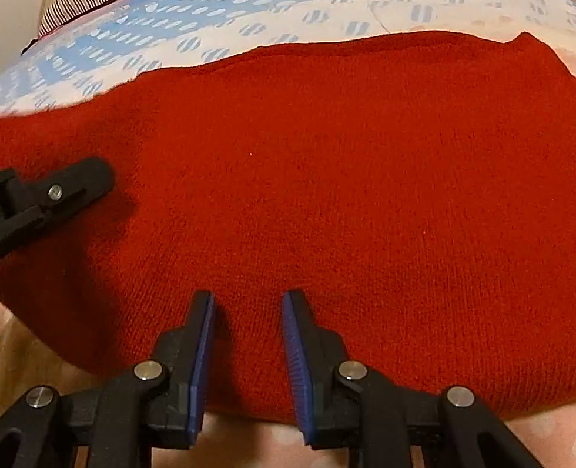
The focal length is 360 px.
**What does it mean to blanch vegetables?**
Boil briefly, then chill in ice water

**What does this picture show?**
A black gripper is positioned over a piece of red fabric lying on a light patterned surface.

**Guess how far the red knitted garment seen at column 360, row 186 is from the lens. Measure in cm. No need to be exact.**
About 15 centimeters from the camera.

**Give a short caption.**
Black gripper fingers over a spread of red fabric.

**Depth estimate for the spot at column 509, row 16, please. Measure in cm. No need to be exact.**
Close to 28 centimeters.

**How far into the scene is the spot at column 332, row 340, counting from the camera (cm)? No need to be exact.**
Estimated at 9 centimeters.

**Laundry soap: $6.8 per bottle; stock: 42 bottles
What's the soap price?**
$6.8 per bottle

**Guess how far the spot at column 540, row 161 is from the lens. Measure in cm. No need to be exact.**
It's 14 centimeters away.

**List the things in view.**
A red cloth, black gripper parts with metal screws, and a pale surface with a blue-and-white pattern.

